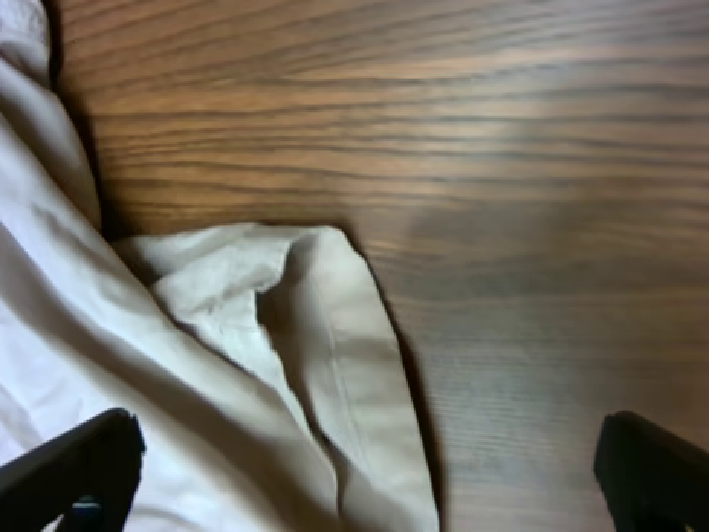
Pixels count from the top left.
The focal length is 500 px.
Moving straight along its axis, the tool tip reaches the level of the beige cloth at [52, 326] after 0.12 metres.
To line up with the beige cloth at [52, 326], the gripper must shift left.
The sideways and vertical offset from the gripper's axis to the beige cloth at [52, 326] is 0.14 metres to the left and 0.05 metres down.
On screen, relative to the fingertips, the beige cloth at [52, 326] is higher.
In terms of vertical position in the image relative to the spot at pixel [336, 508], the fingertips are further up.
